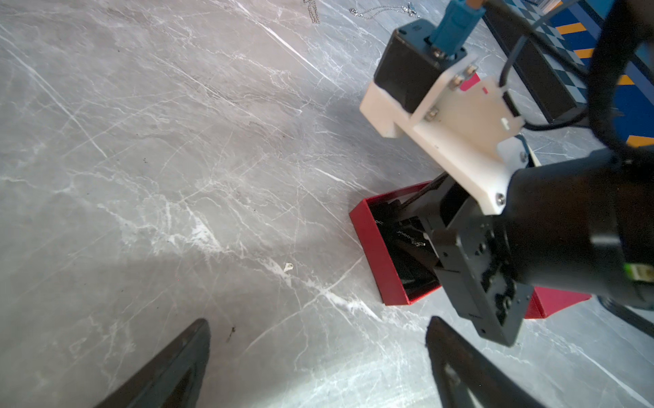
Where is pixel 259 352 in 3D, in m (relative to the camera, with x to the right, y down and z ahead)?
(-0.041, 0.096, 0.154)

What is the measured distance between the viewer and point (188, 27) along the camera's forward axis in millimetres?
244

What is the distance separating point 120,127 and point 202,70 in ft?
0.297

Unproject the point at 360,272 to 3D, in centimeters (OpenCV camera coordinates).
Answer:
(3.5, 5.9, 19.6)

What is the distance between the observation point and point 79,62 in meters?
0.193

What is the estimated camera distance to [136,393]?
58mm

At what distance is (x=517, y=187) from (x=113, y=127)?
0.276 meters

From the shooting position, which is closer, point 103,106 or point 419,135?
point 419,135

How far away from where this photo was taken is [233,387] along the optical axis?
0.470ft

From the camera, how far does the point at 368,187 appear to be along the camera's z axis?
234 mm

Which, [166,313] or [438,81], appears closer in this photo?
[438,81]

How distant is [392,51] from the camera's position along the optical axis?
0.121m

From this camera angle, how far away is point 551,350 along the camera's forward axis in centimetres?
22.5

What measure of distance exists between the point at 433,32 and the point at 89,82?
0.857 ft

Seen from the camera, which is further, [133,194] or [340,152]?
[340,152]

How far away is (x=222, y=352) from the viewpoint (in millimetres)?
148

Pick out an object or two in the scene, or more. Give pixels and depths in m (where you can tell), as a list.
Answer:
- box [379,254]: 0.186 m
- chain [410,238]

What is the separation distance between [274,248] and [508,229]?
15.0 cm
